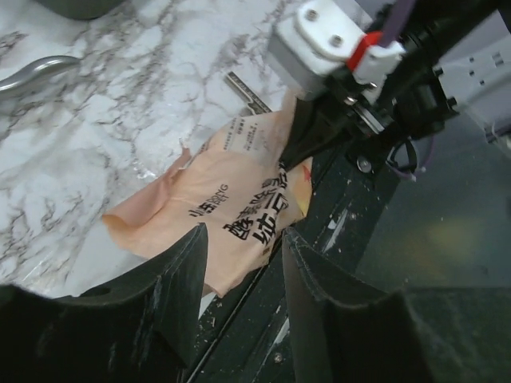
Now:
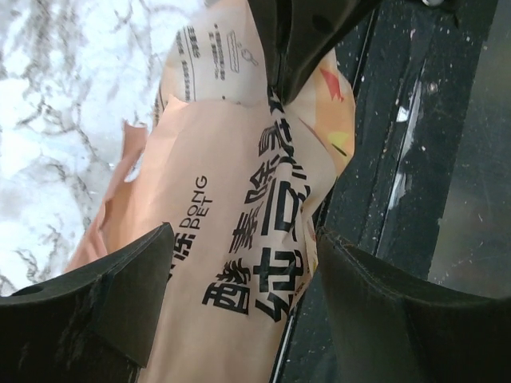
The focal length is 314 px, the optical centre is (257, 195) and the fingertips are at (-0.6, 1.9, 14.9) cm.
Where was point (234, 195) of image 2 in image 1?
[243, 199]
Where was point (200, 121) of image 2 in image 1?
[229, 163]
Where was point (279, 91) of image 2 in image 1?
[285, 162]
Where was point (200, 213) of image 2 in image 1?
[220, 199]
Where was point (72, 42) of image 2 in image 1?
[154, 96]
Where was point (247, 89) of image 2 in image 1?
[260, 159]
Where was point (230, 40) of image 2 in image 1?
[259, 133]
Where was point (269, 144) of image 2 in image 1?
[271, 183]
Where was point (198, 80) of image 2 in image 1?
[234, 144]
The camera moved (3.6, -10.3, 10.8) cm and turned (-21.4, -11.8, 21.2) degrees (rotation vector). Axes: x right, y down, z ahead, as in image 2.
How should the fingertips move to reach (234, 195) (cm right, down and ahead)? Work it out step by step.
Match in image 1: (243, 199)
Lens distortion: small
Without the rotation = (243, 199) rotated by (21.4, 11.8, -21.2) degrees = (288, 71)
Disparity in y = 71 - 195 = -124 px
Pixels from centre = 71 - 195 = -124 px
Depth = (focal length × move down - pixels from centre × move ahead) / disparity = (314 × (-10.3) - (-124) × 10.8) / (-124) = (-3234.2 - (-1339.2)) / (-124) = -1895 / (-124) = 15.3 cm
Right of the camera = (x - centre x) × depth / focal length = (234 - 257) × 15.3 / 314 = -1.1 cm
Down from the camera = (y - centre y) × depth / focal length = (195 - 195) × 15.3 / 314 = 0.0 cm
From the fingertips = (right, down, depth) - fingertips = (-1.1, 0.0, 15.3) - (-0.6, 1.9, 14.9) = (-0.5, -1.9, 0.4) cm
If I closed now, would that point be between the fingertips? no
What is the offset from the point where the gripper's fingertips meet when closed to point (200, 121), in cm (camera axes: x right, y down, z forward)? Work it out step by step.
Match in image 1: (229, 163)
Lens distortion: small
Without the rotation = (229, 163) rotated by (21.4, 11.8, -21.2) degrees = (259, 38)
Disparity in y = 38 - 121 = -83 px
Pixels from centre = 38 - 195 = -157 px
Depth = (focal length × move down - pixels from centre × move ahead) / disparity = (314 × (-10.3) - (-157) × 10.8) / (-83) = (-3234.2 - (-1695.6)) / (-83) = -1538.6 / (-83) = 18.5 cm
Right of the camera = (x - centre x) × depth / focal length = (200 - 257) × 18.5 / 314 = -3.4 cm
Down from the camera = (y - centre y) × depth / focal length = (121 - 195) × 18.5 / 314 = -4.4 cm
From the fingertips = (right, down, depth) - fingertips = (-3.4, -4.4, 18.5) - (-0.6, 1.9, 14.9) = (-2.8, -6.3, 3.6) cm
If I closed now, would that point be between the fingertips? no
